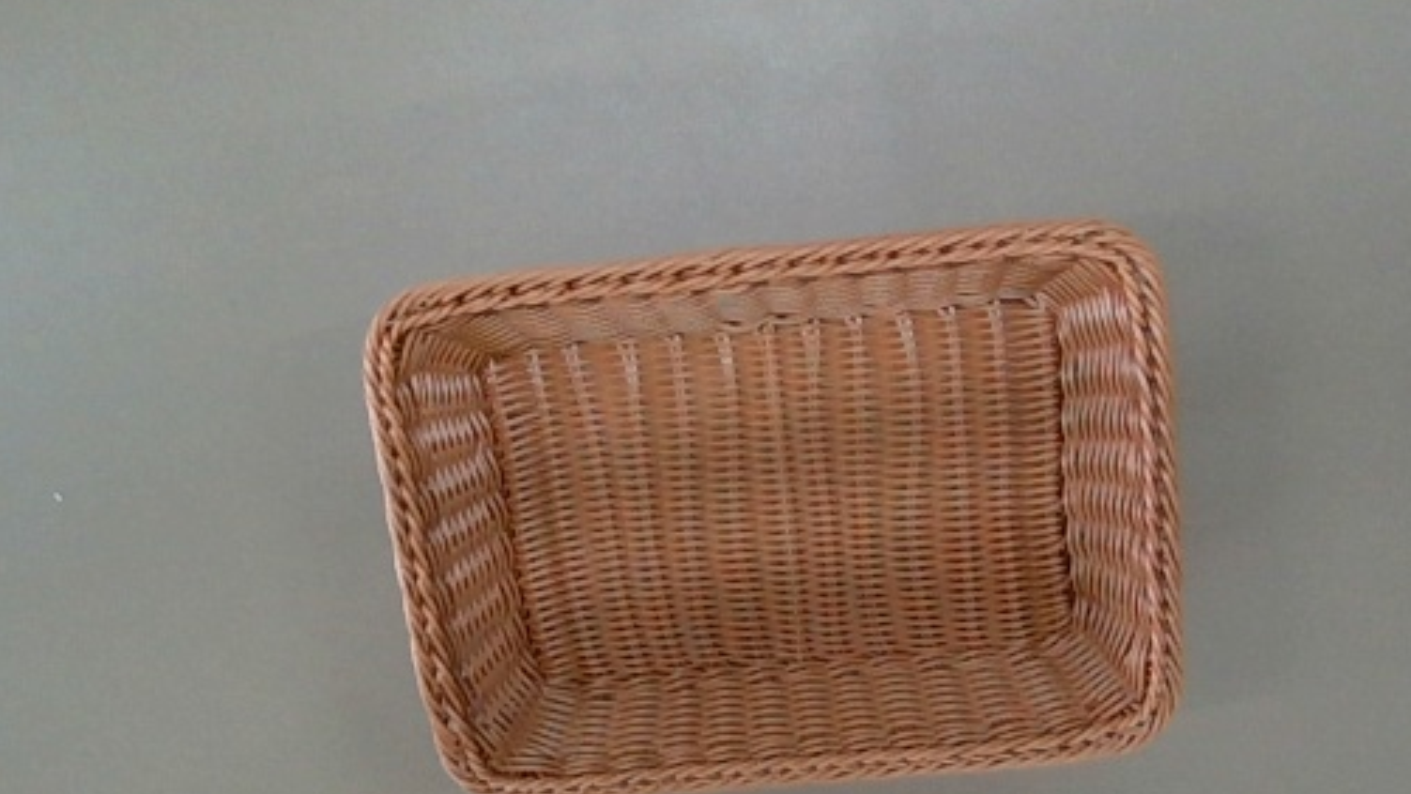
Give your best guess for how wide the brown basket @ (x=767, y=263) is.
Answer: About 23.9 centimeters
